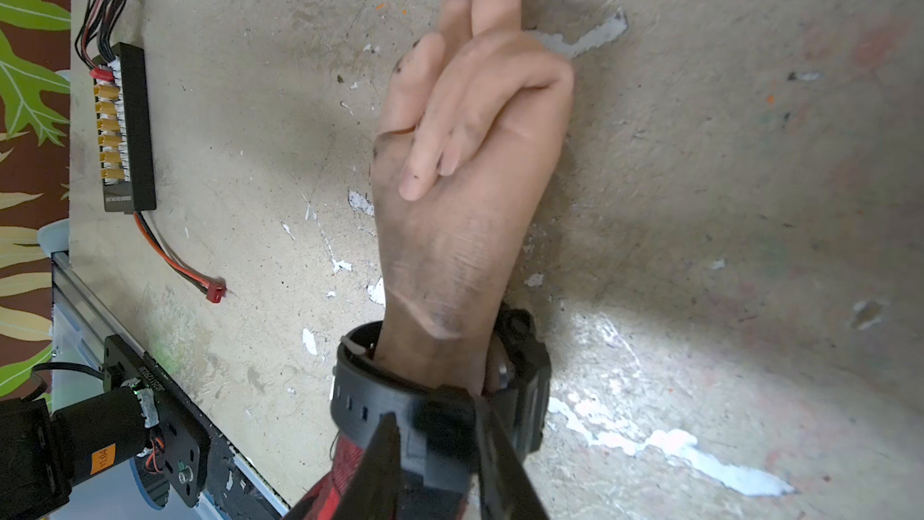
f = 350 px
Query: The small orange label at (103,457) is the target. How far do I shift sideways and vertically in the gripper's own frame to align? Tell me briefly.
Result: Move 292 millimetres left and 216 millimetres down.
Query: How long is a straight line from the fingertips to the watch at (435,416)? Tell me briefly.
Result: Approximately 8 millimetres.
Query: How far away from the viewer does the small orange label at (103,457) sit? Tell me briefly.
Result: Roughly 309 millimetres from the viewpoint.
